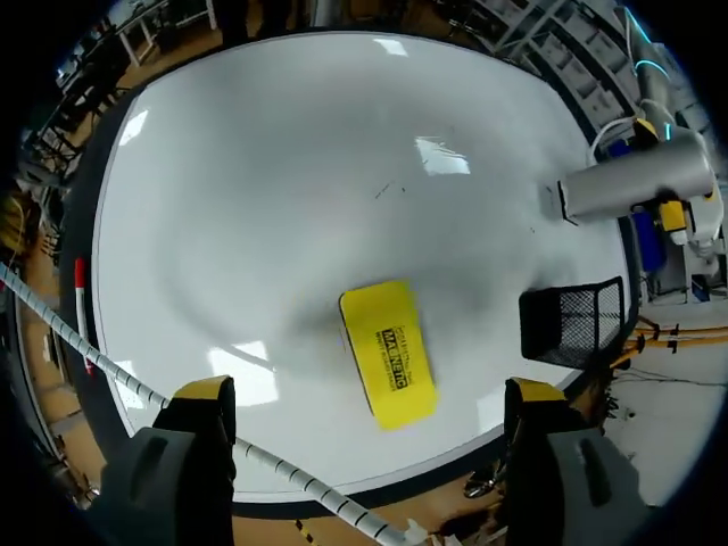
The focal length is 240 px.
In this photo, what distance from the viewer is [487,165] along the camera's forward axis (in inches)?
8.81

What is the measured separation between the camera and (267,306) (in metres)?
0.173

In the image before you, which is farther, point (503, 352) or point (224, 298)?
point (503, 352)

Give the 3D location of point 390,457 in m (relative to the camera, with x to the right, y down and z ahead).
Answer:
(0.019, 0.167, 0.177)

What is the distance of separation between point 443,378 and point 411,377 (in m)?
0.049

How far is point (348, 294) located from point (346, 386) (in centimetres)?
7.7

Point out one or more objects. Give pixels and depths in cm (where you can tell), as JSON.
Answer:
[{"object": "probe", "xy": [637, 182]}, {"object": "eraser", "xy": [388, 354], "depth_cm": 16.1}]

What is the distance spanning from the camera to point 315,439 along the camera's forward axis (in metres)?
0.168

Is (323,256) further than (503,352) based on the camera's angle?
No

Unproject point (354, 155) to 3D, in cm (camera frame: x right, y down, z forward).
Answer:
(-1.4, -11.1, 19.7)

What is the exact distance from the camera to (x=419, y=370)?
0.535 ft

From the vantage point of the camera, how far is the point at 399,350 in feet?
0.533

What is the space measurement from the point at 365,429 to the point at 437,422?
67mm

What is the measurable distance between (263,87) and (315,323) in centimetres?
26.7

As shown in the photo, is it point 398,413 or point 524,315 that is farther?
point 524,315

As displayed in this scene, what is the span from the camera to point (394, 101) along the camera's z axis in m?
0.212

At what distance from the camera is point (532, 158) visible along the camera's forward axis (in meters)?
0.244

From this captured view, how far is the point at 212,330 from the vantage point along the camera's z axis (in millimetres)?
162
